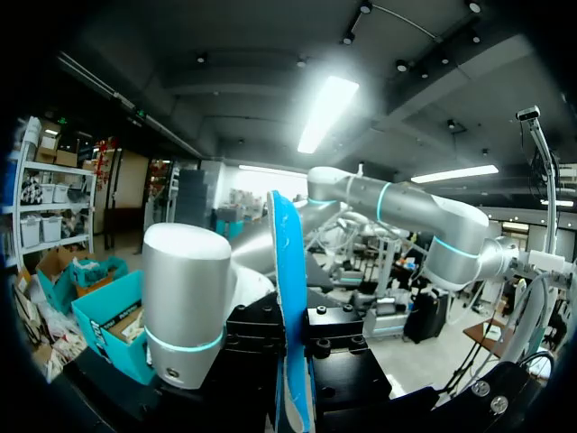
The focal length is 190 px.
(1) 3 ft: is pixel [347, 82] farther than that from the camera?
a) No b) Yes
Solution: b)
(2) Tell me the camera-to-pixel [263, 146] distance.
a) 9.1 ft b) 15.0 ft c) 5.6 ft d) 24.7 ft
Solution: b)
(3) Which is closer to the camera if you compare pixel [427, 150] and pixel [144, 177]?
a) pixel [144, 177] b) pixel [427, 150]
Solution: b)
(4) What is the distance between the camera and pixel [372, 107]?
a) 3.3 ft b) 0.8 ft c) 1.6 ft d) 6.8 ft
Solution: d)
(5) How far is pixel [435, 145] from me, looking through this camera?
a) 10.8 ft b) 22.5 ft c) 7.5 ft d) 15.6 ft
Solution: c)
